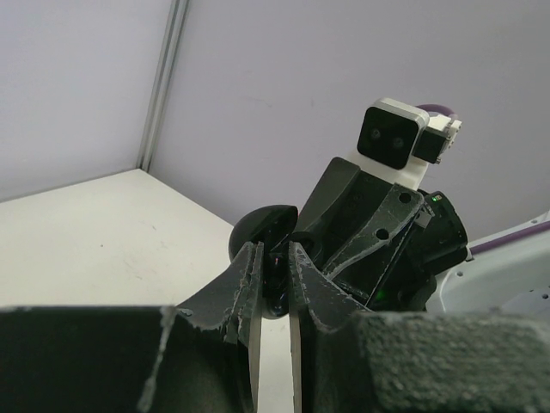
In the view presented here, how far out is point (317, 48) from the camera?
676 millimetres

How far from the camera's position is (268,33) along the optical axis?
0.705 metres

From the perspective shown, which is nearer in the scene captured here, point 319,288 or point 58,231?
point 319,288

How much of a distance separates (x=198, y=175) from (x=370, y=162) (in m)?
0.674

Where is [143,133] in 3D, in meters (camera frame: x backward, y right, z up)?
(-0.868, -0.342, 0.196)

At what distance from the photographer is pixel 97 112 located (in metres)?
0.708

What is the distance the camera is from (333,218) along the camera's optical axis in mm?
232

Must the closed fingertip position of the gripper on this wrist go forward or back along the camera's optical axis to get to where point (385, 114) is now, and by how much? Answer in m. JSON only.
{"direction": "forward", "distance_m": 0.088}

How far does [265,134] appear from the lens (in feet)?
2.522

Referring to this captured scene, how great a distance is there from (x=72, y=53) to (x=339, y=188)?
2.000 feet

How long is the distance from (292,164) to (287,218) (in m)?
0.605

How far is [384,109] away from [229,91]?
1.977 ft

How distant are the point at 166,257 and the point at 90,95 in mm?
364

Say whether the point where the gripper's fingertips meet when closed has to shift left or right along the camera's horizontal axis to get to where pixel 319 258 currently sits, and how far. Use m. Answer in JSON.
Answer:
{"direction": "right", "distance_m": 0.023}

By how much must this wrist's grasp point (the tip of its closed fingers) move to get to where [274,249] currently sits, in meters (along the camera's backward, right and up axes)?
(-0.013, 0.000, -0.001)

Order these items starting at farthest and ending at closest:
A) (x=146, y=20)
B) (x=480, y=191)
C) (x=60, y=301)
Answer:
1. (x=146, y=20)
2. (x=480, y=191)
3. (x=60, y=301)

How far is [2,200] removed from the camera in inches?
23.89

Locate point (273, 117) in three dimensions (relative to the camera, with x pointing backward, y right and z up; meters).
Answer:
(-0.751, -0.004, 0.206)

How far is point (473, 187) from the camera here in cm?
63.7

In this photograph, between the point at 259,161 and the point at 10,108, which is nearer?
the point at 10,108

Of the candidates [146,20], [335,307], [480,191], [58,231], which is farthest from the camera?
[146,20]

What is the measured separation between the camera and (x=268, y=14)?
2.277 ft

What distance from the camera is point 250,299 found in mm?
89

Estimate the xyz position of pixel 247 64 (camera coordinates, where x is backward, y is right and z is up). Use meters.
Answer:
(-0.741, -0.060, 0.319)

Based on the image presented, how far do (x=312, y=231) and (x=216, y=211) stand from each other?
693 mm

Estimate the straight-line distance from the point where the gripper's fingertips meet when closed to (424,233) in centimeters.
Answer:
19.4

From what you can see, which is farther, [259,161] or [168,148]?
[168,148]
